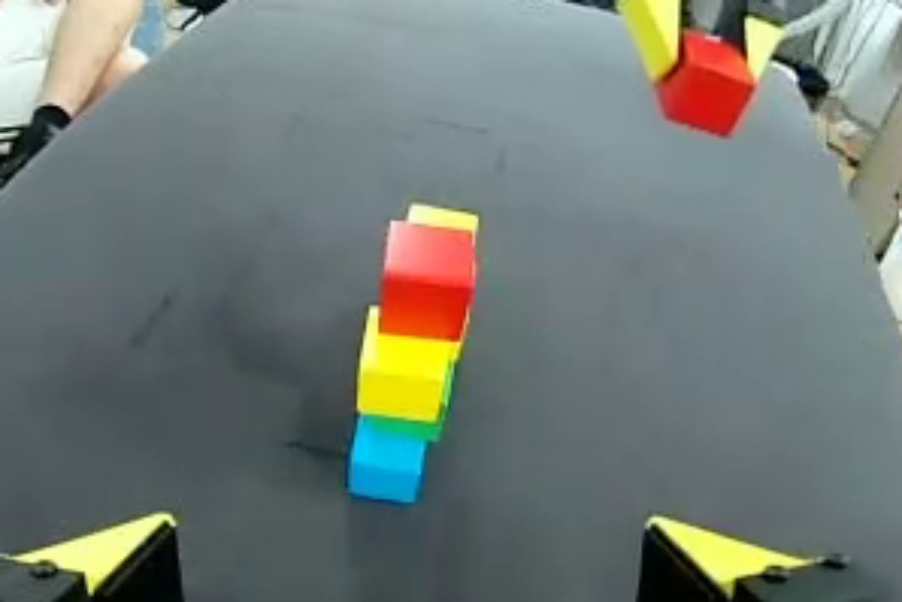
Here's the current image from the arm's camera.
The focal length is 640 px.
Prompt: If you slide a card upward over the picture from the bottom, which of the red cube at <428, 282> or the blue cube at <388, 461> disappears later?
Response: the red cube

Prompt: In standard image coordinates, where y grows downward, which of the blue cube at <388, 461> or the red cube at <428, 282> has the smaller y value?
Response: the red cube

